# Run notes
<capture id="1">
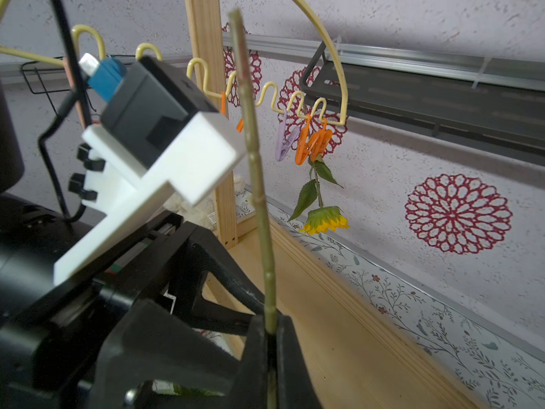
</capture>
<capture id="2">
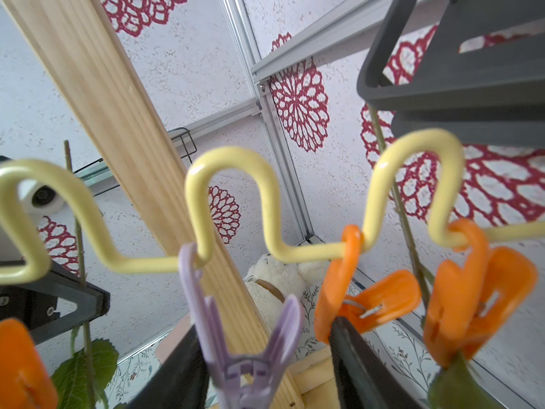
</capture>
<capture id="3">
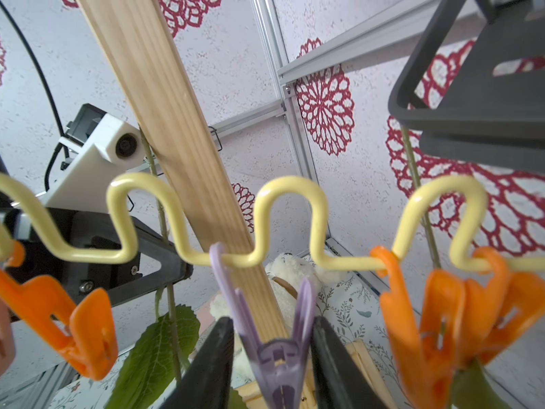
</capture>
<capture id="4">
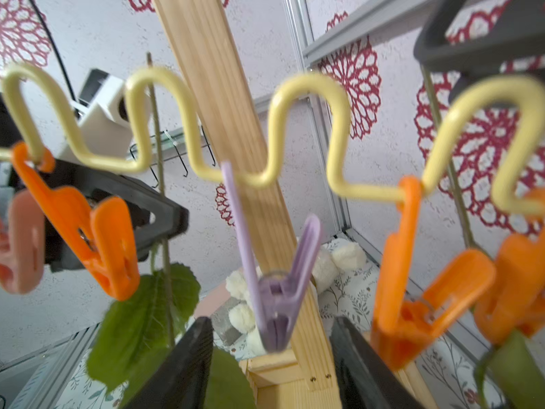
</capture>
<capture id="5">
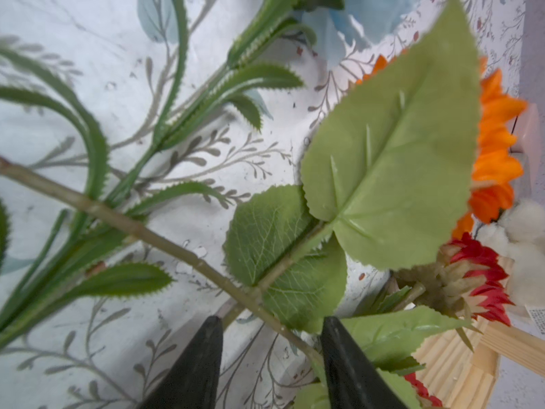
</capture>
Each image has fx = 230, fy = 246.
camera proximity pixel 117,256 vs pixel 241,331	Pixel 117,256.
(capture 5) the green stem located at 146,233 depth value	92 mm.
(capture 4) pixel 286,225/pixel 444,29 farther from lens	Pixel 286,225.
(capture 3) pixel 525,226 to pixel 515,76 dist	162 mm.
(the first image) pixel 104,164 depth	107 mm.
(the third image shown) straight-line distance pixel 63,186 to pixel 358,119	378 mm.
